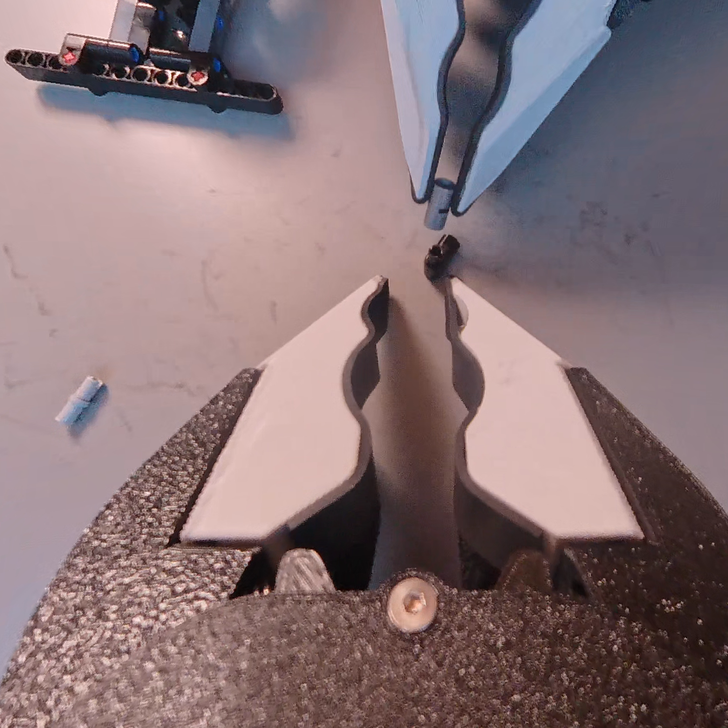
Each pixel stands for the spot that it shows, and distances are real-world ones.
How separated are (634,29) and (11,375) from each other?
0.897 feet

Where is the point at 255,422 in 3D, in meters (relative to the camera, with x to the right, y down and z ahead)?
(-0.019, 0.010, 0.087)

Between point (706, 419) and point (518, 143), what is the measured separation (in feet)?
0.365

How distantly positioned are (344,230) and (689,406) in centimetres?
13.7

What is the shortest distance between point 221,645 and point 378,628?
17mm

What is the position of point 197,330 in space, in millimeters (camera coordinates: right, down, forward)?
(-56, -13, 162)

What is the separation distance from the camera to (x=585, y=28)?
3.95 inches

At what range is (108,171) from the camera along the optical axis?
0.176m

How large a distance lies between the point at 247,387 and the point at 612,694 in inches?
3.03

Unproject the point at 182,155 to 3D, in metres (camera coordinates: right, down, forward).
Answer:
(-0.068, -0.082, 0.174)

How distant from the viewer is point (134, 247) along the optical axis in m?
0.170

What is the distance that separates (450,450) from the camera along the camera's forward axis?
144 mm

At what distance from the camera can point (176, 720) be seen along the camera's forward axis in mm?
49

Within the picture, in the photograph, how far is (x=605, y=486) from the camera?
68 mm

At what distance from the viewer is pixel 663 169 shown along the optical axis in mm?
149

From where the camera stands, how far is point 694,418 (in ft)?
0.441

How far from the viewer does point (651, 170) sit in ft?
0.489
